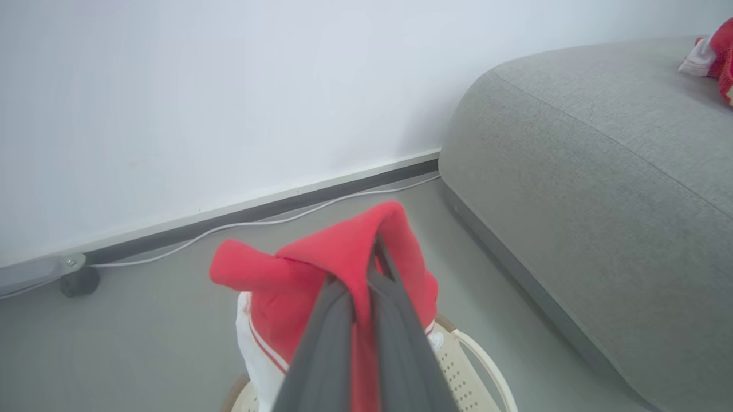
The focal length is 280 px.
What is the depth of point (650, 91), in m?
0.355
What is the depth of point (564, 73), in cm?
41.1
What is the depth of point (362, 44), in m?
0.505
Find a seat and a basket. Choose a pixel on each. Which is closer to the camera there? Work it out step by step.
Seat: at (601, 172), depth ≈ 33.2 cm
Basket: at (458, 367), depth ≈ 37.3 cm
Comparison: 33.2 < 37.3
Closer to the camera: seat
